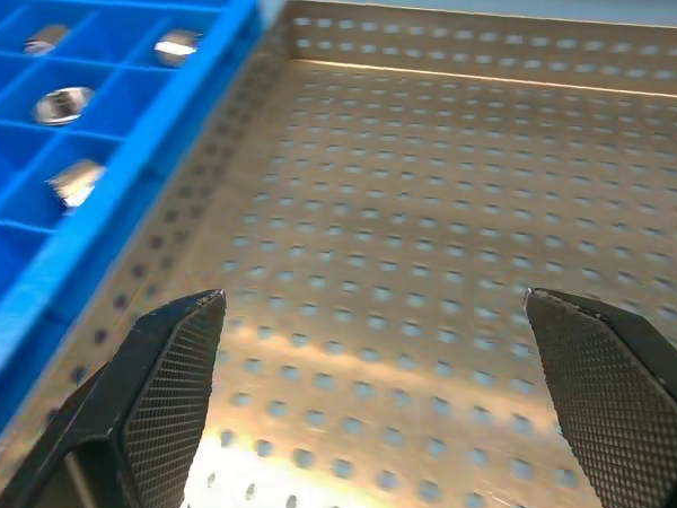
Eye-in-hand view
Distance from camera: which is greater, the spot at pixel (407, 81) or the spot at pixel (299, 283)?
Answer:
The spot at pixel (407, 81) is further away.
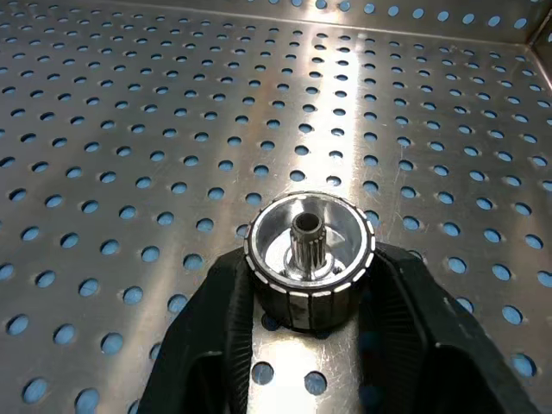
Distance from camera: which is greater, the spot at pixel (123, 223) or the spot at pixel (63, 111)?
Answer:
The spot at pixel (63, 111) is further away.
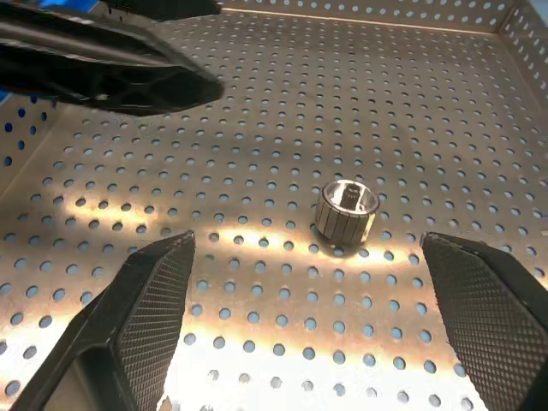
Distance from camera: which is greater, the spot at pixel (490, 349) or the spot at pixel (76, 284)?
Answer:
The spot at pixel (76, 284) is further away.
